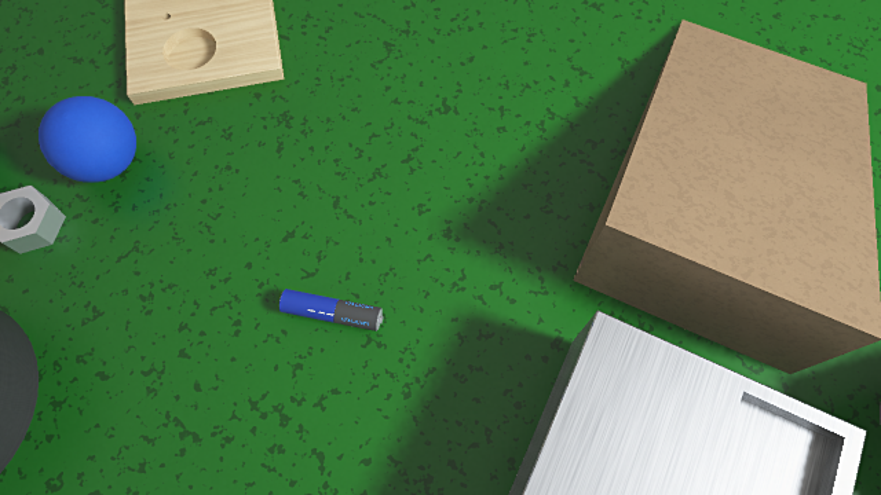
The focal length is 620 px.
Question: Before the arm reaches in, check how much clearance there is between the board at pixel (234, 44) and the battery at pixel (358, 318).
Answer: Approx. 5 inches.

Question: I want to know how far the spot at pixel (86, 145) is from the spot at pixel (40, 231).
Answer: Approx. 2 inches.

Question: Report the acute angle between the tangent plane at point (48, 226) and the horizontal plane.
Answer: Approx. 89 deg.

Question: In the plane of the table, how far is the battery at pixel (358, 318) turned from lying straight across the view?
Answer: Approx. 12 deg.

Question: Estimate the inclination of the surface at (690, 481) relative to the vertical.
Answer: Approx. 90 deg.

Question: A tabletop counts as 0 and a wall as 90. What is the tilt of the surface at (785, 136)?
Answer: Approx. 20 deg.

